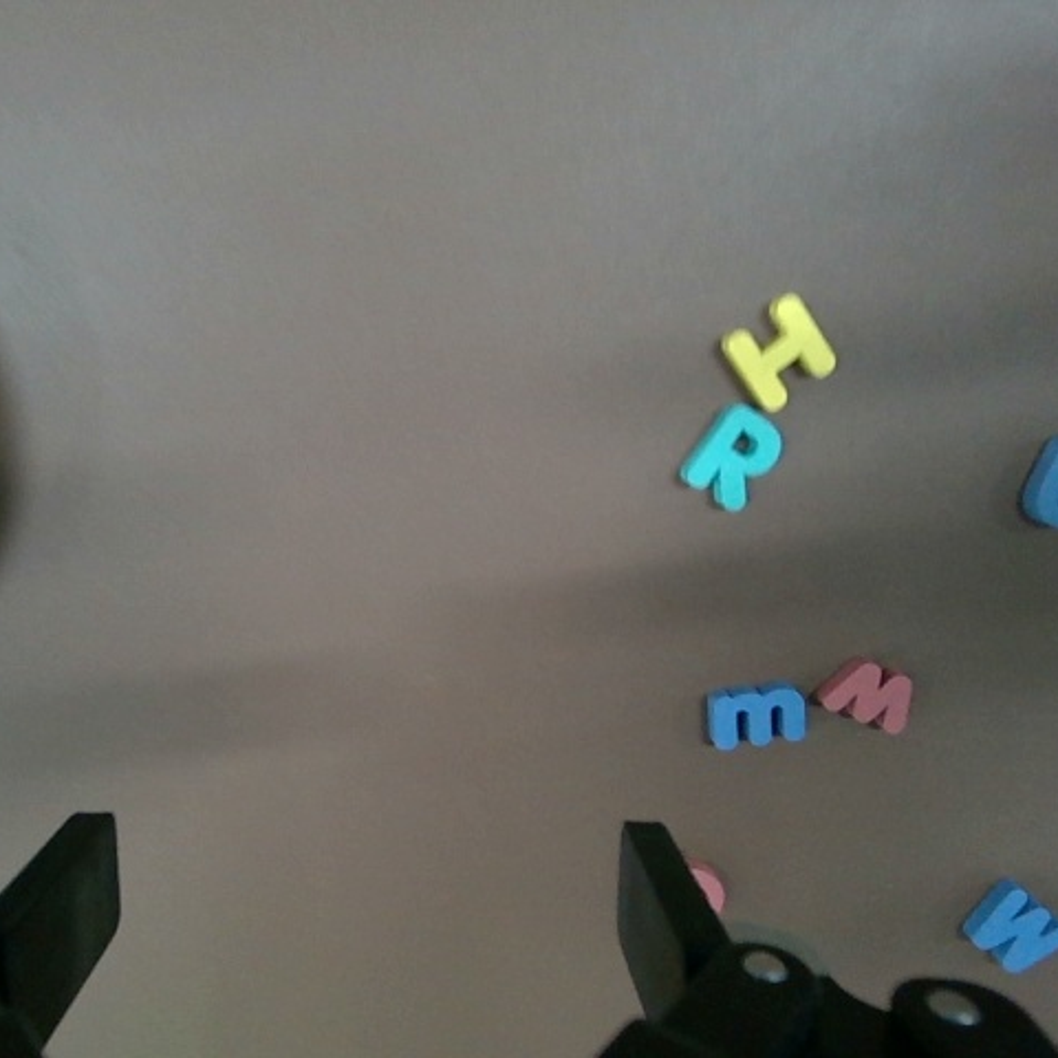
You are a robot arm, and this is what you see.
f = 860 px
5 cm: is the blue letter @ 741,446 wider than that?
nope
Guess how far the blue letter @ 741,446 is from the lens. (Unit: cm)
31.8
